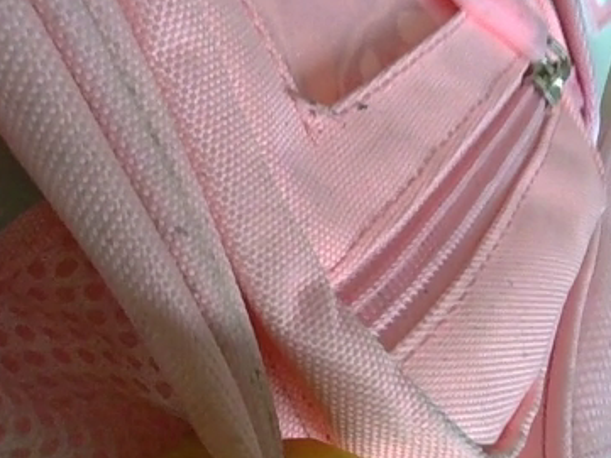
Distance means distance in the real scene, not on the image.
The distance separating the point at <56, 404> and the point at <78, 281> is roughly 0.6 inches.
The Euclidean distance from the point at <197, 455> to the point at <229, 374> measures 0.6 inches.
In the real scene, the point at <124, 391> and the point at <14, 303> are separated by 0.7 inches, point to point.
Along the camera's viewing axis, the point at <78, 281> is 3.0 inches out.
The distance between the lens and the point at <197, 455> is 3.3 inches.
